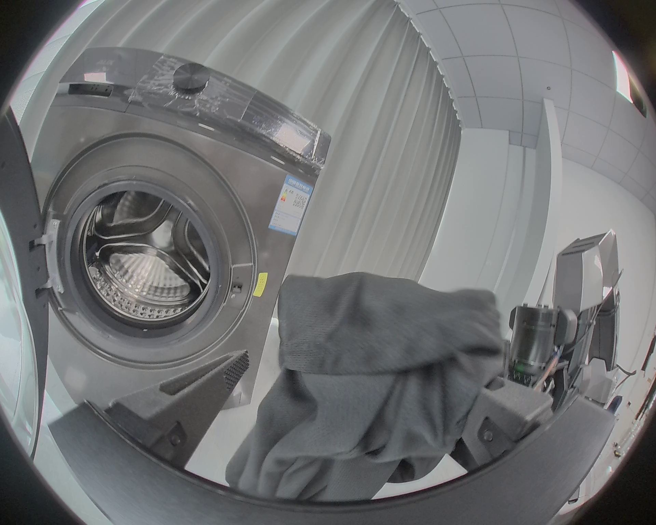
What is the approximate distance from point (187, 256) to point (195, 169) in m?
0.375

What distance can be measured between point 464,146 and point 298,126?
116.62 inches

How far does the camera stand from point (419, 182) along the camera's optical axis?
1410 millimetres

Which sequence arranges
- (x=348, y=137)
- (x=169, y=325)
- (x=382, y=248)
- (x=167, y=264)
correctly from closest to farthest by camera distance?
(x=169, y=325) < (x=167, y=264) < (x=348, y=137) < (x=382, y=248)

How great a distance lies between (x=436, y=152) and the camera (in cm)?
147.0

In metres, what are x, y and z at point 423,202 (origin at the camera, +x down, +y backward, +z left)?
(-0.595, -1.572, -0.946)

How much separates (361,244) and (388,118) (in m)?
0.882

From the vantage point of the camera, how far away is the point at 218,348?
0.344 metres

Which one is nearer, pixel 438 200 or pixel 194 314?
pixel 194 314

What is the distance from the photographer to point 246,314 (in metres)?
0.364

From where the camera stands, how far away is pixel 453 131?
1.645m

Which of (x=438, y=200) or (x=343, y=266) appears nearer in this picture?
(x=343, y=266)

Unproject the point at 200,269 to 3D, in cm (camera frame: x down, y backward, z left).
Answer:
(2.3, -52.2, 42.7)

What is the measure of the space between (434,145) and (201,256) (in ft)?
6.815

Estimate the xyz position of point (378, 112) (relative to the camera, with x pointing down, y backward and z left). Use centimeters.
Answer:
(-90.1, -85.0, -30.8)

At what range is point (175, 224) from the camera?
42.4 centimetres

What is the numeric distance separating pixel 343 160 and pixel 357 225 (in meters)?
0.405

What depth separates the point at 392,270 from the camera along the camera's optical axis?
1.623 metres

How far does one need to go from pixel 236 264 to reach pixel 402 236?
149.9 cm

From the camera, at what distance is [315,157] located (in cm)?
32.4

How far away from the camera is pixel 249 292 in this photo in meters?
0.353

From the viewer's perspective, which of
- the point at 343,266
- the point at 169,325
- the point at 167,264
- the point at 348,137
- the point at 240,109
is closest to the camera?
the point at 240,109

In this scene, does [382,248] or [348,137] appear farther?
[382,248]
